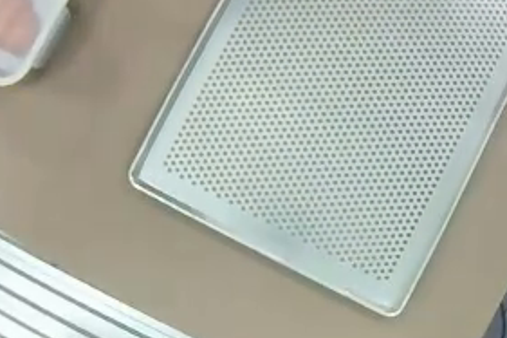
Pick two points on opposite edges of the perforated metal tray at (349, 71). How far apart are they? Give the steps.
Actual span ≈ 30.7 cm
Edge pixels: (216, 11), (481, 151)
Apparent span = √((481 − 216)² + (151 − 11)²) = 300 px
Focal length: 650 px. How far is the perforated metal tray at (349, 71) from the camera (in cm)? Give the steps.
Depth = focal length × actual span / apparent span = 650 × 30.7 / 300 = 66.5 cm
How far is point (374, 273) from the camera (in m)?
0.655
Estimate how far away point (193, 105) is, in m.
0.640
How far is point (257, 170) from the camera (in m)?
0.646
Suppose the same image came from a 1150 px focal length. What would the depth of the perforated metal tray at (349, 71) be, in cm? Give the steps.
Depth = focal length × actual span / apparent span = 1150 × 30.7 / 300 = 117.7 cm
